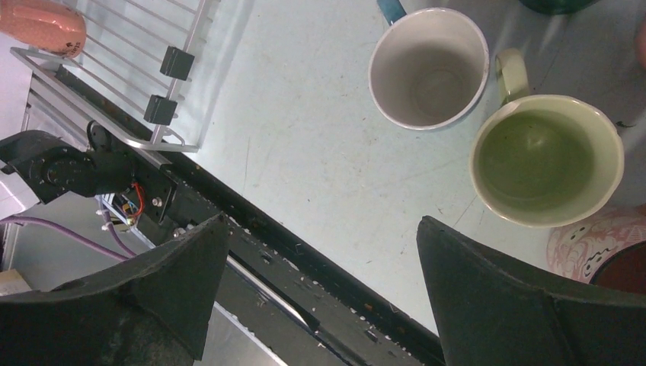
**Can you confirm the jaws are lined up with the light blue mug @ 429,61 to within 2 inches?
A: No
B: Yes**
A

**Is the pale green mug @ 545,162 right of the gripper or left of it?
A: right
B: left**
A

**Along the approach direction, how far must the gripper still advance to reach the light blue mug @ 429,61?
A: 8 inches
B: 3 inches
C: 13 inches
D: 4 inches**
A

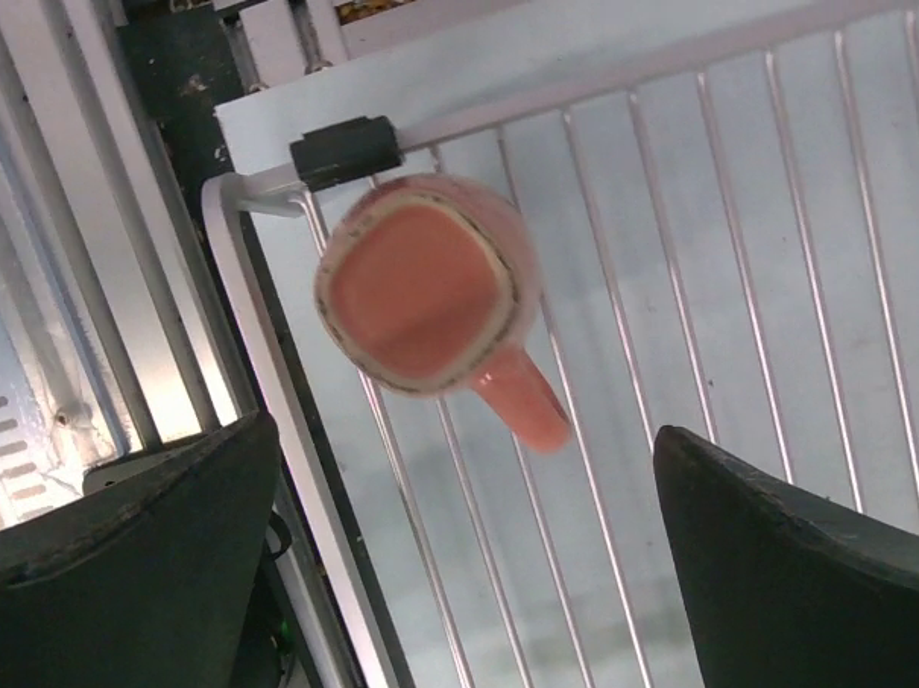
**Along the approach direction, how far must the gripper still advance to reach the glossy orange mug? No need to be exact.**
1 inch.

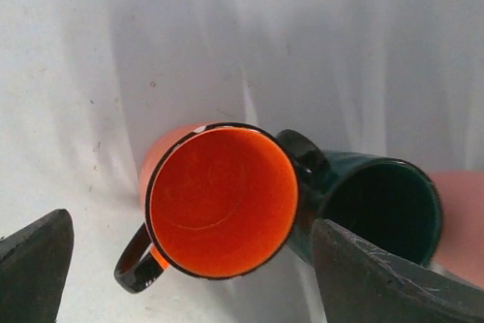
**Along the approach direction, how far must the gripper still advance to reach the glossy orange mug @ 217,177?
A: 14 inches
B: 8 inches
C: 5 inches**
C

